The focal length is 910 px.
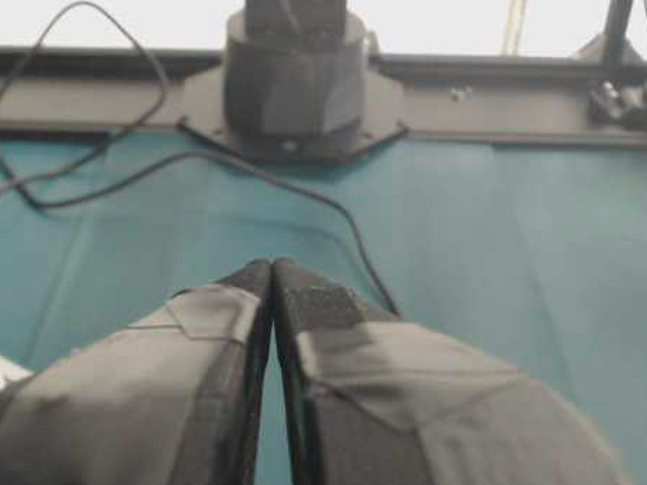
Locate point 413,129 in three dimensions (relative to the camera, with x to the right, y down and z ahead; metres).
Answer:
(0.080, -0.100, 0.814)

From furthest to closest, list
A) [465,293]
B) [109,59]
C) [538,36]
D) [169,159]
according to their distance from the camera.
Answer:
1. [538,36]
2. [109,59]
3. [169,159]
4. [465,293]

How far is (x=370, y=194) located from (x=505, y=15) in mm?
719

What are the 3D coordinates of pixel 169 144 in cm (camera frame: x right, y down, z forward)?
(-13.3, -8.5, 79.0)

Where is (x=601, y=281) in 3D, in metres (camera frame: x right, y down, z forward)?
(0.197, 0.028, 0.658)

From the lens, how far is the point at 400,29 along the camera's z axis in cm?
137.3

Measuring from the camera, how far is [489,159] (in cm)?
79.8

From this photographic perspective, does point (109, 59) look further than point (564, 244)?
Yes

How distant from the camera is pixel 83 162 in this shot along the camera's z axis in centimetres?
75.8

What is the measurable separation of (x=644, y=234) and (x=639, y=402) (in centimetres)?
19.7

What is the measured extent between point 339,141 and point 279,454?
334mm

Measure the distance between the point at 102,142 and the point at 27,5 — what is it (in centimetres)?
75.9

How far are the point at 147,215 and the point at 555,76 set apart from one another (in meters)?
0.450

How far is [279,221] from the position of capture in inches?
27.46

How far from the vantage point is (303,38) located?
2.390ft

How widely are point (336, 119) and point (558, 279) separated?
0.752 ft

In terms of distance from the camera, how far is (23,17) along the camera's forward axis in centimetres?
143.1

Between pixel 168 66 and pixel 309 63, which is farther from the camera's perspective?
pixel 168 66

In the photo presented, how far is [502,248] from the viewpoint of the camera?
2.247 ft

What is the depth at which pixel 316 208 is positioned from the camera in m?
0.717

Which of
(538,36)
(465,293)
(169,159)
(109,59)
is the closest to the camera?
(465,293)

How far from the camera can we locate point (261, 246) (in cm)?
66.9
